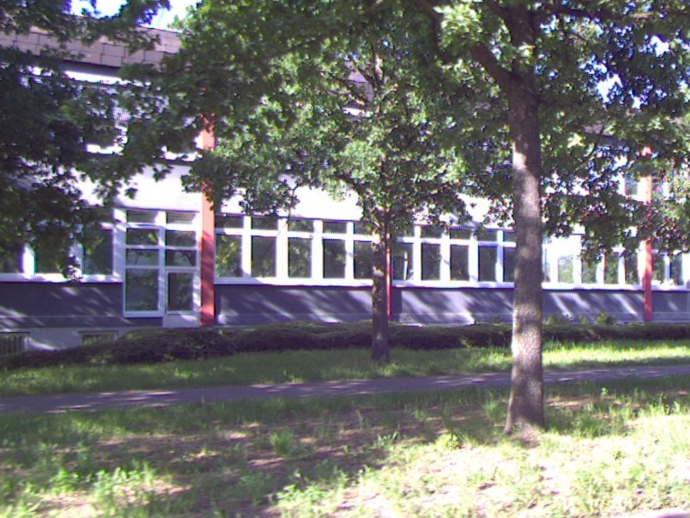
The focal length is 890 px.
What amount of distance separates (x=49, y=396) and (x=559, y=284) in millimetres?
23514

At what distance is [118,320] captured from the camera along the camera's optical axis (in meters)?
24.8

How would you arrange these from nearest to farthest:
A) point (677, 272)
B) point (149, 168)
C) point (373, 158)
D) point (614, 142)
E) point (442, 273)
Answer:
1. point (149, 168)
2. point (614, 142)
3. point (373, 158)
4. point (442, 273)
5. point (677, 272)

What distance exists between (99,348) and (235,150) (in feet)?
17.4

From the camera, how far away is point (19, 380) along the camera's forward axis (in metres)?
13.8

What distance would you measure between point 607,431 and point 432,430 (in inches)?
73.9

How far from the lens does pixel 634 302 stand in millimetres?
34241

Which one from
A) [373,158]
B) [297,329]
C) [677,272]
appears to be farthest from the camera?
[677,272]

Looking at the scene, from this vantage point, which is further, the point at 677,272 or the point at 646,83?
the point at 677,272

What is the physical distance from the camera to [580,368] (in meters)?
15.6

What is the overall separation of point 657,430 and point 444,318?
1561cm

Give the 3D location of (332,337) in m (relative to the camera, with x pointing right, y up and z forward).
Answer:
(-0.30, -1.99, 23.55)

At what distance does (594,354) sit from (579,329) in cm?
715

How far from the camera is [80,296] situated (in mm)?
24416

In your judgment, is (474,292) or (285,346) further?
(474,292)

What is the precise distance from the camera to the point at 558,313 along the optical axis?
3049 centimetres

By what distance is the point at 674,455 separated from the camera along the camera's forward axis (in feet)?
24.7

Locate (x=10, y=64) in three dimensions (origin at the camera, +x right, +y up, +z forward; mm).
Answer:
(-5437, 3047, 15126)

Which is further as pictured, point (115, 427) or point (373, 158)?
point (373, 158)

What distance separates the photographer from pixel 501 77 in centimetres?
950

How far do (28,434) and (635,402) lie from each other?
7364 millimetres

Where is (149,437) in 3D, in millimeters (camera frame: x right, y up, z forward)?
(-1900, -1681, 8837)

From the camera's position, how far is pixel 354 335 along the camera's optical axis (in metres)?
23.6
